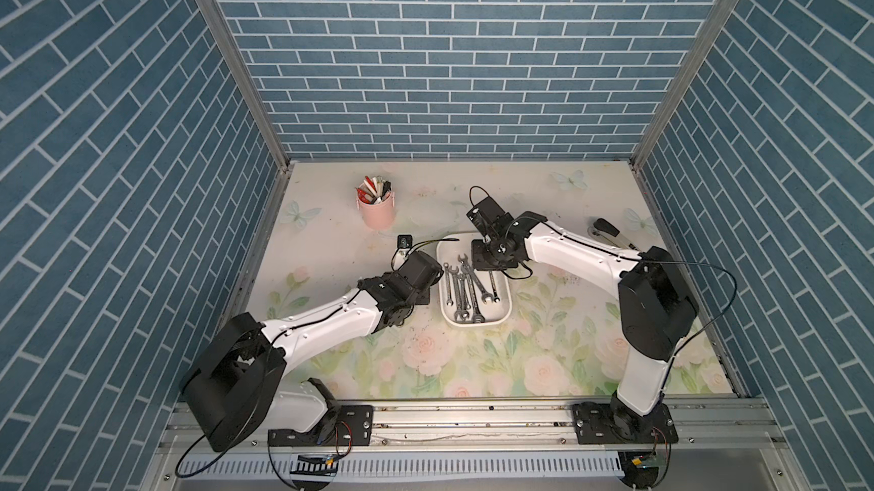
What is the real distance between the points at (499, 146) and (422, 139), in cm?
25.4
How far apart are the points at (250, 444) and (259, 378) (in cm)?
46.1
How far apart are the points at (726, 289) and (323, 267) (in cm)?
99.8
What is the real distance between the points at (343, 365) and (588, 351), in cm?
55.5
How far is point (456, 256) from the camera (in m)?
0.995
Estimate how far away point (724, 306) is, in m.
0.896
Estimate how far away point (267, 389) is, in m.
0.424
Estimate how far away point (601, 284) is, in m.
0.539
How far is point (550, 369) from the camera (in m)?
0.826
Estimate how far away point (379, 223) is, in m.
1.065
